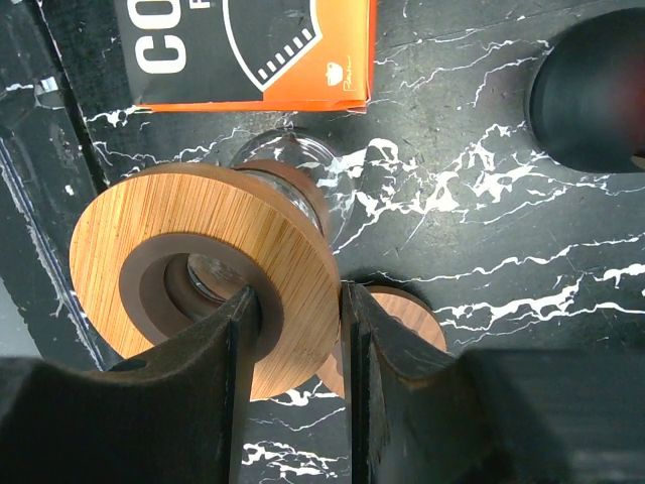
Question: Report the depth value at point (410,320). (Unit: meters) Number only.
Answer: 0.280

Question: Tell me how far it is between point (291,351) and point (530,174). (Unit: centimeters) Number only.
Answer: 20.7

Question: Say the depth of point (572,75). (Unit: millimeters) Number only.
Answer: 207

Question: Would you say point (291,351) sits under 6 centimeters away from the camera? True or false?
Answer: false

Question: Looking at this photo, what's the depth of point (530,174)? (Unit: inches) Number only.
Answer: 10.3

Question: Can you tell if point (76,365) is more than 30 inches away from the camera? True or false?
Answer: false

